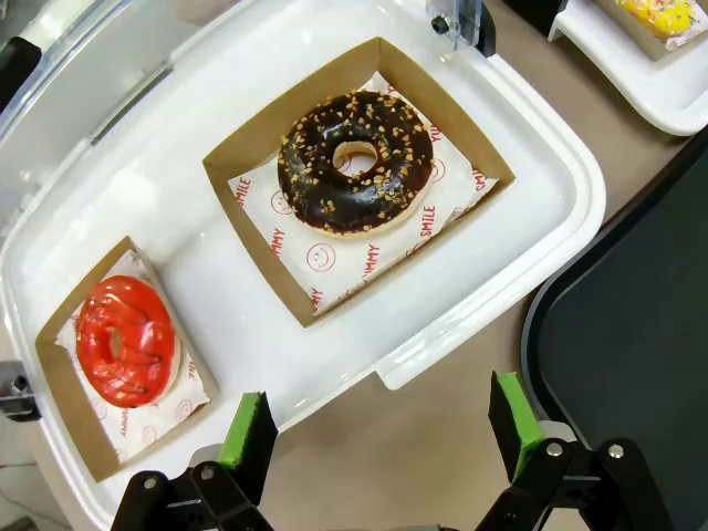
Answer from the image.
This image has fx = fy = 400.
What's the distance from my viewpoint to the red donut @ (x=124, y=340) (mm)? 226 millimetres
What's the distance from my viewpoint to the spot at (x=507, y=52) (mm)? 249 millimetres
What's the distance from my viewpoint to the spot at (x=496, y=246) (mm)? 229 millimetres
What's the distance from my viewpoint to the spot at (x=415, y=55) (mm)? 250 millimetres
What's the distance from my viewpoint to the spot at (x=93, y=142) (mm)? 284 millimetres
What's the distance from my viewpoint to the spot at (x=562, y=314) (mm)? 221 millimetres
